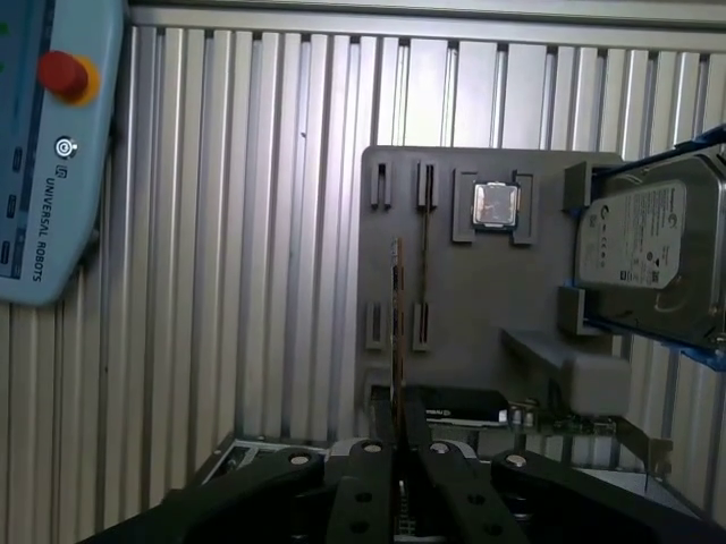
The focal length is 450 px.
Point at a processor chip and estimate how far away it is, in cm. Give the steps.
Position in the image: (495, 209)
Opposite edges: (493, 229), (497, 181)
Size in pixels = √((497 − 493)² + (229 − 181)²) = 48 px
Actual size ≈ 3.6 cm
Distance = focal length × actual size / size in pixels = 450 × 3.6 / 48 = 33.8 cm
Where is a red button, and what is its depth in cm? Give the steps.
Position in the image: (61, 74)
Opposite edges: (53, 92), (71, 55)
Size in pixels = √((71 − 53)² + (92 − 55)²) = 41 px
Actual size ≈ 2.8 cm
Distance = focal length × actual size / size in pixels = 450 × 2.8 / 41 = 30.7 cm
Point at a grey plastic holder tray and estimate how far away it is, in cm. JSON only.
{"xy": [492, 282], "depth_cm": 35.7}
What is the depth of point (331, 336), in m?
0.37
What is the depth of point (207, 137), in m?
0.36
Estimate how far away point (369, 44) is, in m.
0.36
